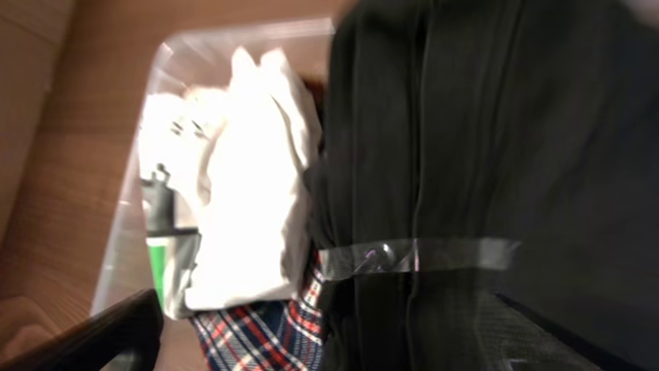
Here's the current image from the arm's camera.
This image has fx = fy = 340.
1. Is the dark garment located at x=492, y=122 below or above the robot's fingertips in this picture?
above
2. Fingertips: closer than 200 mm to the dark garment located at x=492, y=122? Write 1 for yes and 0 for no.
1
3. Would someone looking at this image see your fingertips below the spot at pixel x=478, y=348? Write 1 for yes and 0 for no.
0
